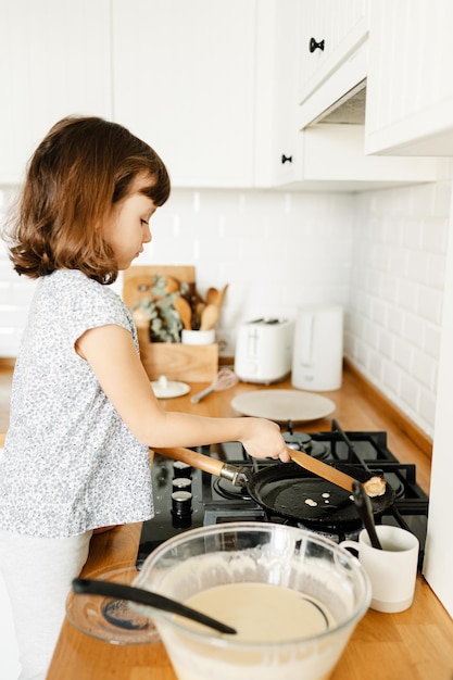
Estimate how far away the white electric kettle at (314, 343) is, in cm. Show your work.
Endpoints: (320, 306), (316, 392)
Physical span ≈ 26.3 cm
Apparent span = √((320 - 316)² + (392 - 306)²) = 86 px
Focal length ≈ 710 px
Depth = focal length × physical span / apparent span = 710 × 26.3 / 86 = 217.1 cm
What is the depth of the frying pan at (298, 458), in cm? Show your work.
Endpoints: (150, 447), (373, 512)
Physical span ≈ 38.5 cm
Apparent span = √((373 - 150)² + (512 - 447)²) = 232 px
Depth = focal length × physical span / apparent span = 710 × 38.5 / 232 = 117.8 cm
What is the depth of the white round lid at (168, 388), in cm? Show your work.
Endpoints: (151, 387), (190, 387)
Physical span ≈ 11.2 cm
Apparent span = 190 - 151 = 39 px
Depth = focal length × physical span / apparent span = 710 × 11.2 / 39 = 203.9 cm
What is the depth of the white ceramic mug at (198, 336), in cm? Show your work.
Endpoints: (181, 337), (215, 337)
Physical span ≈ 10.8 cm
Apparent span = 215 - 181 = 34 px
Depth = focal length × physical span / apparent span = 710 × 10.8 / 34 = 225.5 cm
